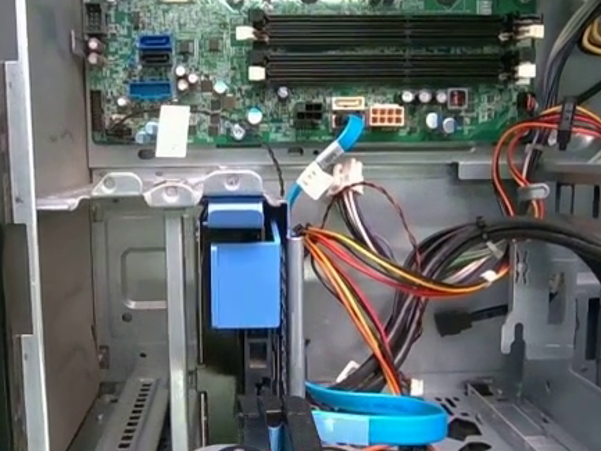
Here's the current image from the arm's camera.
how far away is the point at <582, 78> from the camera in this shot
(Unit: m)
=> The camera depth at the point at <582, 78> is 0.326 m.
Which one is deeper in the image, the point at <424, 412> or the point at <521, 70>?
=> Looking at the point at <521, 70> and the point at <424, 412>, the one further back is the point at <521, 70>.
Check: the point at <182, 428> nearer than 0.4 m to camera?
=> Yes
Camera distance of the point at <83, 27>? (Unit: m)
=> The point at <83, 27> is at a depth of 0.274 m.
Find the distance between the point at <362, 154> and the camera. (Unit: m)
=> The point at <362, 154> lies at roughly 0.316 m from the camera.
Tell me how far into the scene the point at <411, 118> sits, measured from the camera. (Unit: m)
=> The camera is separated from the point at <411, 118> by 0.306 m.
